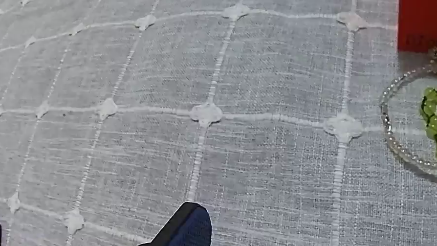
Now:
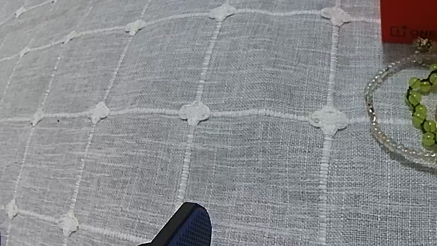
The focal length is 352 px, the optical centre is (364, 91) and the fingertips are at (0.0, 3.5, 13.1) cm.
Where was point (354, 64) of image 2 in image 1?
[369, 71]
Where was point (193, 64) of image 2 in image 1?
[205, 65]
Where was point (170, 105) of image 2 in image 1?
[181, 105]
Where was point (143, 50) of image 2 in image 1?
[153, 47]
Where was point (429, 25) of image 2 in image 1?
out of view
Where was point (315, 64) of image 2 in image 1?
[330, 70]
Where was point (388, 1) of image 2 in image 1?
[407, 10]
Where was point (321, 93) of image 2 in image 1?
[336, 100]
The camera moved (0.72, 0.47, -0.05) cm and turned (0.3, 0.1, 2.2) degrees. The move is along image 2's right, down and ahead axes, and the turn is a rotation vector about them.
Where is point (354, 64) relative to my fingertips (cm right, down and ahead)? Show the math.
In image 1: (369, 71)
Lens distortion: small
Without the rotation = (369, 71) rotated by (-0.3, -0.1, -2.2) degrees = (368, 73)
Parallax in x = 368 - 354 = 14 px
Pixels from centre = 368 - 364 = 4 px
Depth = (focal length · move right - pixels from centre · move ahead) / parallax = (352 · 0.72 - 4 · (-0.05)) / 14 = (253.44 - (-0.2)) / 14 = 253.64 / 14 = 18.1 cm
Right of the camera = (x - centre x) · depth / focal length = (354 - 364) · 18.1 / 352 = -0.5 cm
Down from the camera = (y - centre y) · depth / focal length = (64 - 91) · 18.1 / 352 = -1.4 cm
Offset = (right, down, depth) - fingertips = (-0.5, -1.4, 18.1) - (0.0, 3.5, 13.1) = (-0.5, -4.9, 5.0) cm
Between the fingers? no
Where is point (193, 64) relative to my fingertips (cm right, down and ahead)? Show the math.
In image 1: (205, 65)
Lens distortion: too large to triangulate
Estimated depth ≈ 18.3 cm
Right of the camera ≈ -9.8 cm
Down from the camera ≈ -1.5 cm
Offset = (right, down, depth) - fingertips = (-9.8, -1.5, 18.3) - (0.0, 3.5, 13.1) = (-9.8, -5.0, 5.2) cm
Between the fingers? no
